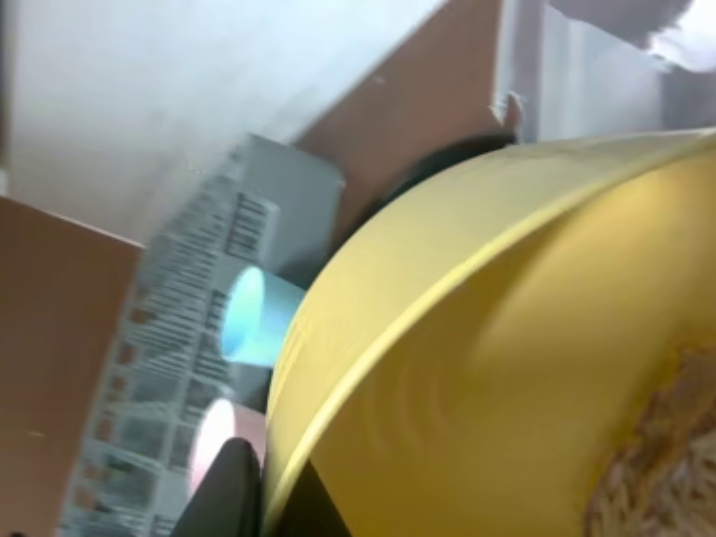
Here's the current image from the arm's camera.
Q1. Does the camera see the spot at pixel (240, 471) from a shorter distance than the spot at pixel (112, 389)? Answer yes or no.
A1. Yes

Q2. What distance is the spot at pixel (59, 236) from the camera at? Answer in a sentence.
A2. The z-distance from the camera to the spot at pixel (59, 236) is 113.8 cm.

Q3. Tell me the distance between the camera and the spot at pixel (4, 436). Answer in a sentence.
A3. The scene depth at the spot at pixel (4, 436) is 100.8 cm.

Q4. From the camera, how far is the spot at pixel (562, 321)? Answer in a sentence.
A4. From the lens, the spot at pixel (562, 321) is about 13.3 cm away.

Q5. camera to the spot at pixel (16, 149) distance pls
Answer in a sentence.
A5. The range from the camera to the spot at pixel (16, 149) is 91.7 cm.

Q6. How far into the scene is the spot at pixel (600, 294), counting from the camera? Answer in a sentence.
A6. In camera coordinates, the spot at pixel (600, 294) has a depth of 12.9 cm.

